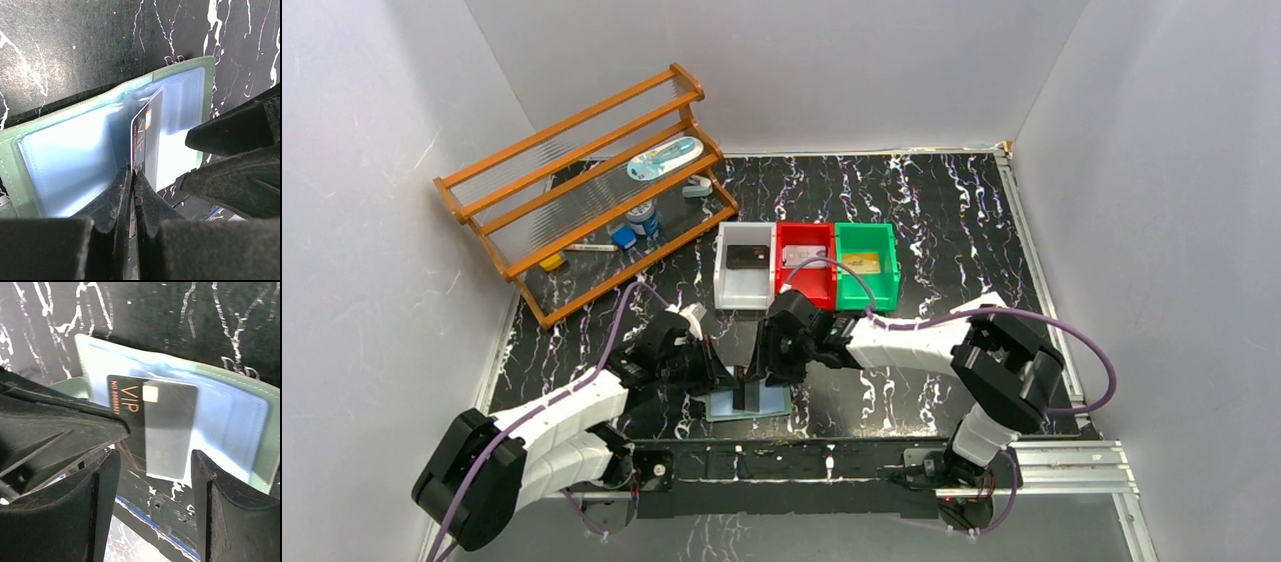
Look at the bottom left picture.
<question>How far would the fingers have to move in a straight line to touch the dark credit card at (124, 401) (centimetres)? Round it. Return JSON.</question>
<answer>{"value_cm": 4}</answer>
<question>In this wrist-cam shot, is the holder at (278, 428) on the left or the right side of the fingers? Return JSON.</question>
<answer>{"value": "right"}</answer>
